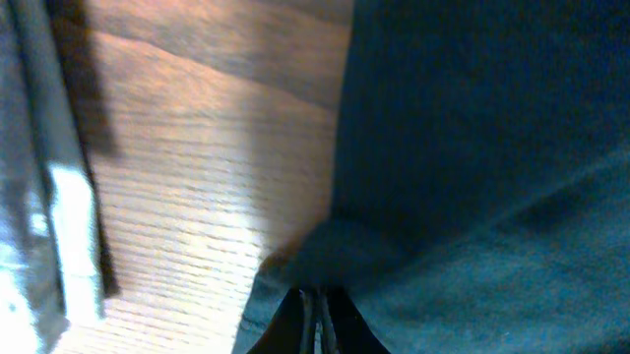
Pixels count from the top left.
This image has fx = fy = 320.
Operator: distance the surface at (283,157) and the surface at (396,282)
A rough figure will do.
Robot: 49 mm
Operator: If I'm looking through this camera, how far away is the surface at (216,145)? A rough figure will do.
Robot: 87 mm
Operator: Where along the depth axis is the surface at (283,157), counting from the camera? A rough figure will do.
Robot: 84 mm
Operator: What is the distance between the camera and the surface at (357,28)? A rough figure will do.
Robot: 70 mm
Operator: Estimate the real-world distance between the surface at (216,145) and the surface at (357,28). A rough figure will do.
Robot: 47 mm
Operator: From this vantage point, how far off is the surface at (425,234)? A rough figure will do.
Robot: 87 mm
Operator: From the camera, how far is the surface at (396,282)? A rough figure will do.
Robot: 93 mm
